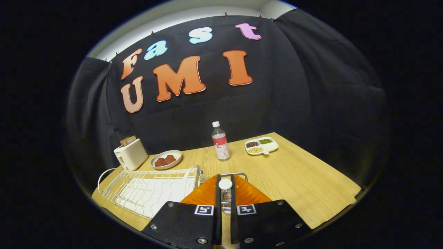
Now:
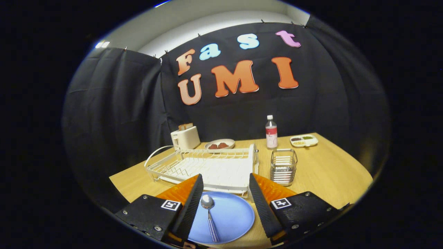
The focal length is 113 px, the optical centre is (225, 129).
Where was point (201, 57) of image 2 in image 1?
[146, 57]
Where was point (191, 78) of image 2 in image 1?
[133, 81]
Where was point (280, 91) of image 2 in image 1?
[232, 89]
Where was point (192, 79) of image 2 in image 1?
[134, 82]
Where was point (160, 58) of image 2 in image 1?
[110, 62]
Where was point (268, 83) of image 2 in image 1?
[217, 81]
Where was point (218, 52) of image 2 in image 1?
[165, 49]
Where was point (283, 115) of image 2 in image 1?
[236, 116]
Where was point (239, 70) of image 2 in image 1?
[183, 67]
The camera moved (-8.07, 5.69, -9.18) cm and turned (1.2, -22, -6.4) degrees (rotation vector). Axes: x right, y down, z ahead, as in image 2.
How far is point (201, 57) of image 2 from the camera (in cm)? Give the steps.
Same point in image 1: (146, 57)
Lens distortion: too large to triangulate
Estimated depth ≈ 82.4 cm
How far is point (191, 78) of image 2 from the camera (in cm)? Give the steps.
Same point in image 1: (133, 81)
Lens distortion: too large to triangulate
Estimated depth ≈ 90.7 cm
